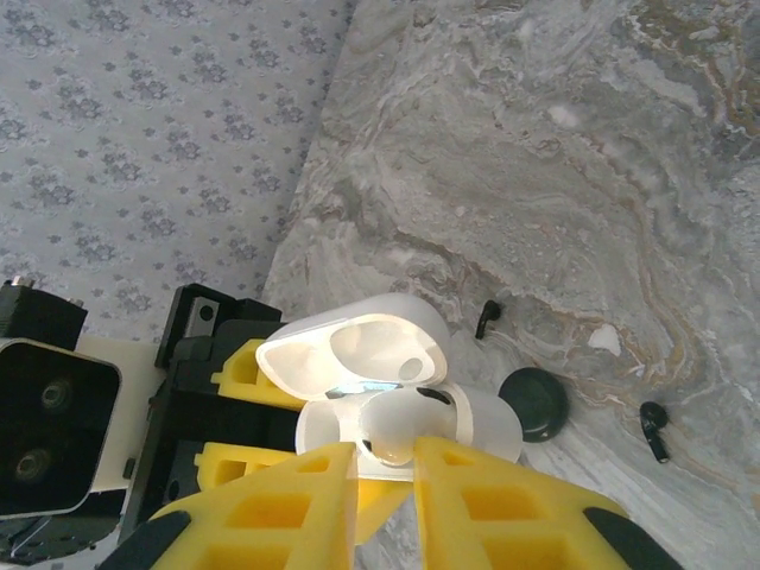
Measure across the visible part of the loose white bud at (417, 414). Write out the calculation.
True span ≈ 2.1 cm
Edges: (364, 443), (448, 399)
Span in pixels = √((448 − 364)² + (443 − 399)²) = 95 px
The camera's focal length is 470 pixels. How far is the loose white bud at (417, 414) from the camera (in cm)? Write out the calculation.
Depth = focal length × true span ÷ span in pixels = 470 × 2.1 ÷ 95 = 10.4 cm
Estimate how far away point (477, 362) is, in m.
0.369
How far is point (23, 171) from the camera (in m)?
0.562
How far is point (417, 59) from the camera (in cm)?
53.7
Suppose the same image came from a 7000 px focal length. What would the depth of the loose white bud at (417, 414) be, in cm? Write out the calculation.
Depth = focal length × true span ÷ span in pixels = 7000 × 2.1 ÷ 95 = 154.7 cm
